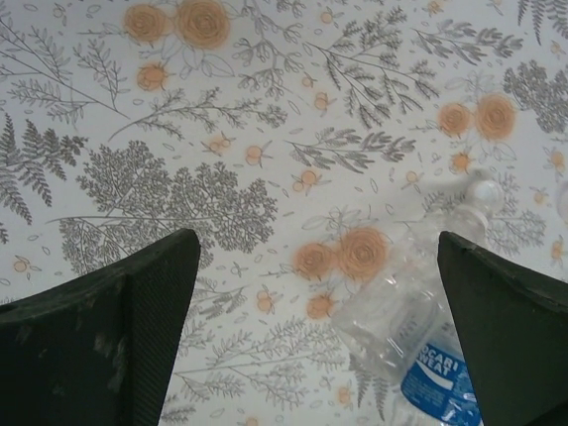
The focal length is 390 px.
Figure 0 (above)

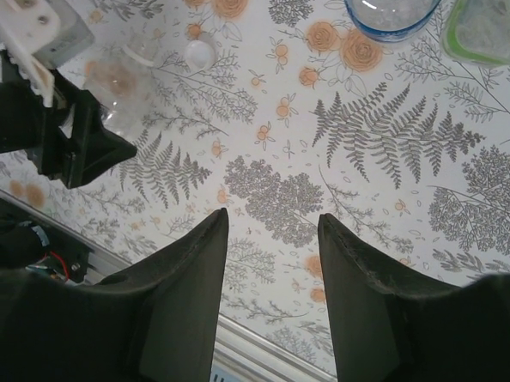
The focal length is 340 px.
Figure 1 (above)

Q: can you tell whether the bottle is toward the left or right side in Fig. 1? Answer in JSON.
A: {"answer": "right"}
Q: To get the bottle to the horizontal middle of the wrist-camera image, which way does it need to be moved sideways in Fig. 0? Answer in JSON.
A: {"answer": "left"}
